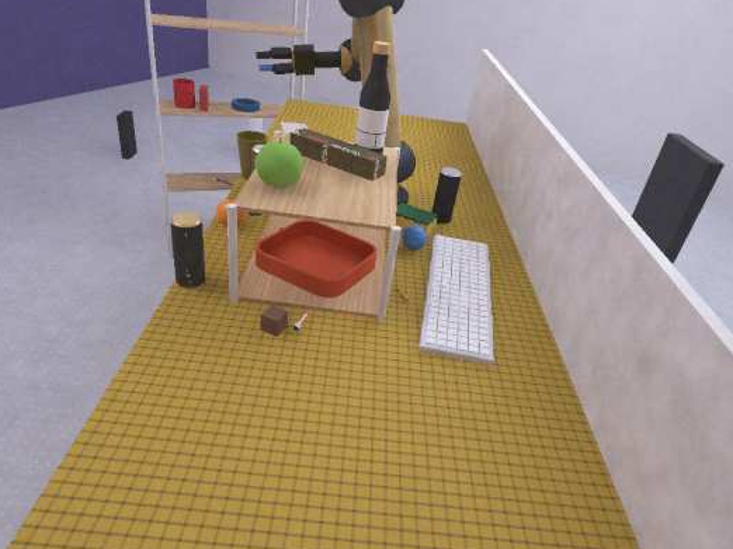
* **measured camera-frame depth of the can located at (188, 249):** 95.0 cm
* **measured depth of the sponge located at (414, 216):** 129.7 cm
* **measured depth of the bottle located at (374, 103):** 104.3 cm
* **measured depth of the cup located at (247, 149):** 139.3 cm
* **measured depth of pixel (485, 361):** 90.8 cm
